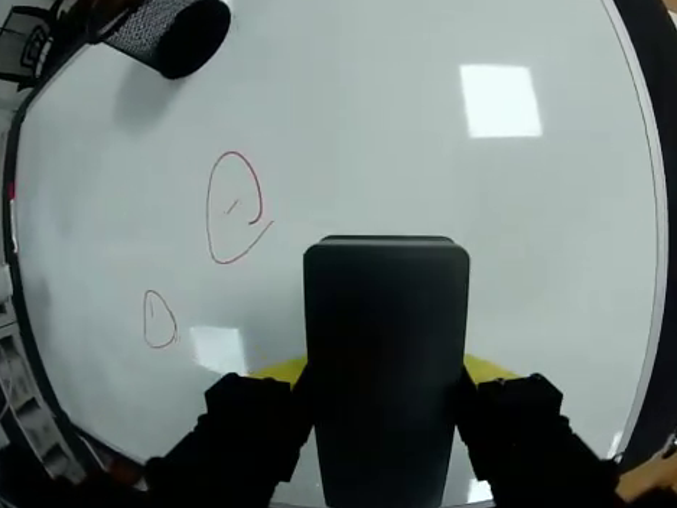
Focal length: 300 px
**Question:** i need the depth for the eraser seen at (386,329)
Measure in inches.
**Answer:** ~3.3 inches.

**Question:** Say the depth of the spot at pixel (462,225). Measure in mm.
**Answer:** ~176 millimetres.

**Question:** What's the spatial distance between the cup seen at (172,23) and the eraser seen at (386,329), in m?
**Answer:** ~0.266 metres.

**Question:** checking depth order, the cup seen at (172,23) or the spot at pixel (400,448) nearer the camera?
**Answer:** The spot at pixel (400,448).

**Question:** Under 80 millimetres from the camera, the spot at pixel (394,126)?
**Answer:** Nope.

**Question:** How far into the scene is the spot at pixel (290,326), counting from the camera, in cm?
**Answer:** ~20.7 centimetres.

